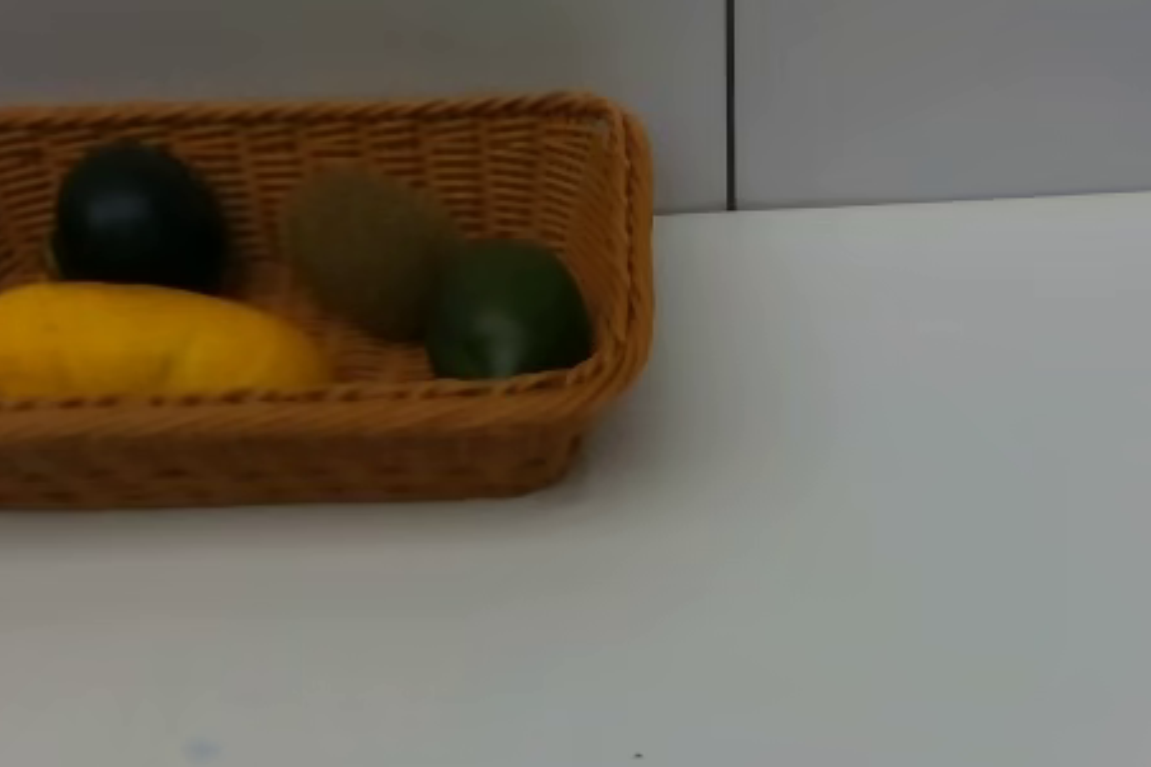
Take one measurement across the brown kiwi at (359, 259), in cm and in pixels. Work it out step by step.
True span ≈ 5.2 cm
Opposite edges: (337, 313), (393, 182)
Apparent span = √((393 − 337)² + (313 − 182)²) = 142 px
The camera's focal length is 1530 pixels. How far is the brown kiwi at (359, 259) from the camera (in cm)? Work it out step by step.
Depth = focal length × true span ÷ apparent span = 1530 × 5.2 ÷ 142 = 56.0 cm
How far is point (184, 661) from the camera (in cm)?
47.0
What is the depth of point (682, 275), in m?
0.607
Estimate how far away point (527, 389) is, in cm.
47.1
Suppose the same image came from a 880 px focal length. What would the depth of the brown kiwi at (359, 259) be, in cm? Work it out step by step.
Depth = focal length × true span ÷ apparent span = 880 × 5.2 ÷ 142 = 32.2 cm
